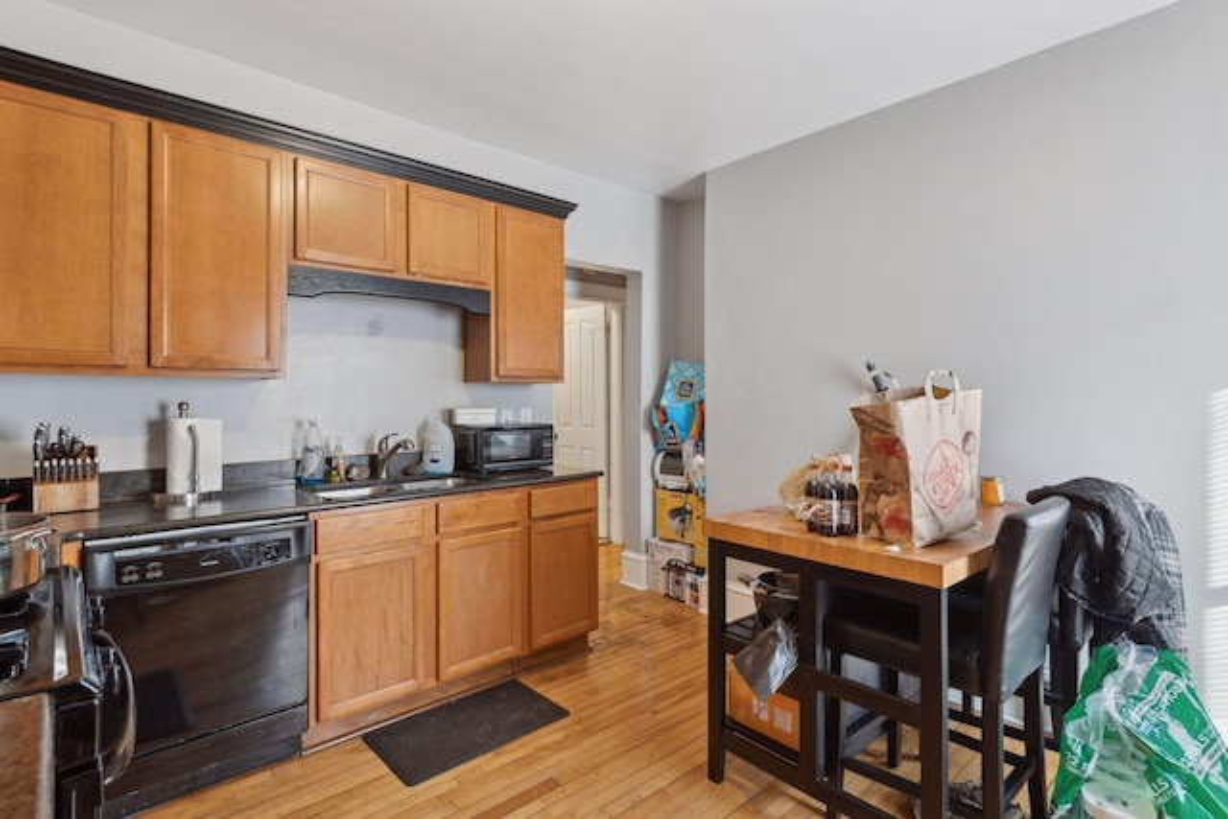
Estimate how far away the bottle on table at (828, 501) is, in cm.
188.5
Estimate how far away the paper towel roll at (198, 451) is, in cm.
244.1
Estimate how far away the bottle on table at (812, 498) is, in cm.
199.9
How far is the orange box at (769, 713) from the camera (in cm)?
218.9
